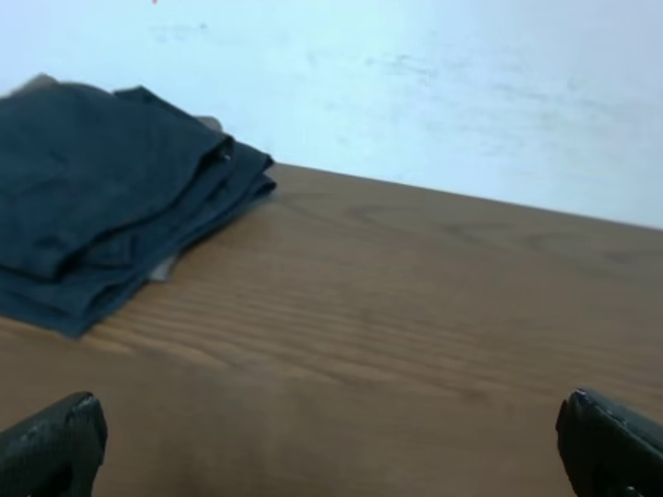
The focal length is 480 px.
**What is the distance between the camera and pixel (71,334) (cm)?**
31.4 cm.

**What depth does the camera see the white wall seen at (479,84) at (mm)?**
552 mm.

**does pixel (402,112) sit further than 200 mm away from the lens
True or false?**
True.

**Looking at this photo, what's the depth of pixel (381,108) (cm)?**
57.0 cm.

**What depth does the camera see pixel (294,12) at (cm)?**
51.8 cm.

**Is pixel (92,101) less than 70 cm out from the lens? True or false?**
True.

